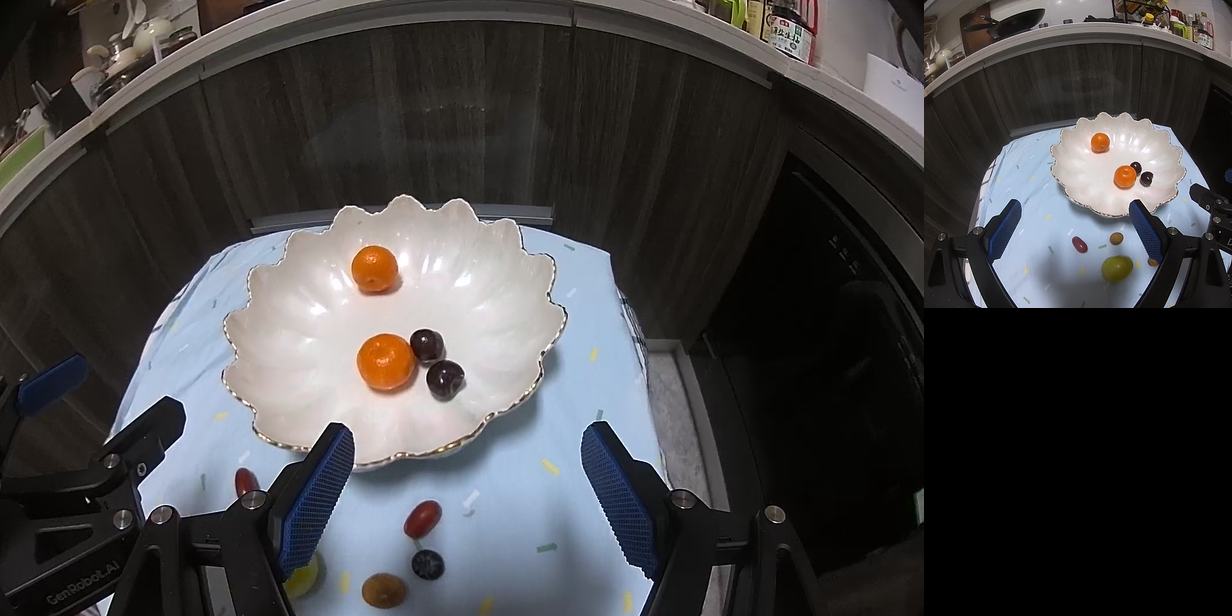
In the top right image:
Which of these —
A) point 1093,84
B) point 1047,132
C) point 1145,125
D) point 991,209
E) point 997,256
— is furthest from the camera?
point 1093,84

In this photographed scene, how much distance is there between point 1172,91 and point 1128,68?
251 mm

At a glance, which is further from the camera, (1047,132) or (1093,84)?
(1093,84)

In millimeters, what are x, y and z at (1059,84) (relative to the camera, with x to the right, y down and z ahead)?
(-69, -261, 498)

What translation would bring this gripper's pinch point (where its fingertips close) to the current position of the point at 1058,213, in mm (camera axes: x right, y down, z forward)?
(-36, 77, 139)

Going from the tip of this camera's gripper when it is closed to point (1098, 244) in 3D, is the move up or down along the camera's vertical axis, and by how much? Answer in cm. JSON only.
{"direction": "down", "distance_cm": 11.7}

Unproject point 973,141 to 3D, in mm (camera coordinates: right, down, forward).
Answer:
(-549, -71, 620)

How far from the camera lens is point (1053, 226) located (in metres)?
0.250

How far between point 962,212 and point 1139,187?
89.1 cm

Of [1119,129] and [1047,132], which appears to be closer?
[1119,129]

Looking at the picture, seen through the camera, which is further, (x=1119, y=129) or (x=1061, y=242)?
(x=1119, y=129)

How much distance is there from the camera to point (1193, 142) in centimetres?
67.0

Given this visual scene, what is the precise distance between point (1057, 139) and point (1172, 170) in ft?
1.080

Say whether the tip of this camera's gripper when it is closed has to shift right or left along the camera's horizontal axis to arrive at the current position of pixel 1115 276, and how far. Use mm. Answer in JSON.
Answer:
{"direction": "right", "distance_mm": 57}

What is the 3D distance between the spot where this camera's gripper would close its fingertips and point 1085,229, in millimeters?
150

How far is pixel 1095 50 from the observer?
415 mm

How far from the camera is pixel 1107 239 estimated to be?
224 millimetres

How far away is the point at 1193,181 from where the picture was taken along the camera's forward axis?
271mm

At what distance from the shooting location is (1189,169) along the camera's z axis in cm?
29.7

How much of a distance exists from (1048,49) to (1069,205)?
0.487m

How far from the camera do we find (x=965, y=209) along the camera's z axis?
0.621 m

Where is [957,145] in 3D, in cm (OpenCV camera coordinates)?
(-68.3, -5.9, 61.4)

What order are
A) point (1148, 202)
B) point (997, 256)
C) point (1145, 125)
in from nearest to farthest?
point (997, 256) → point (1148, 202) → point (1145, 125)

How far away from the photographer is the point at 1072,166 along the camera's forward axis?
13.06 inches

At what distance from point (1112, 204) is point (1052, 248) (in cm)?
14.0

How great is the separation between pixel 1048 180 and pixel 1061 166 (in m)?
0.057

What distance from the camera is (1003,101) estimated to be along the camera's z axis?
0.511m
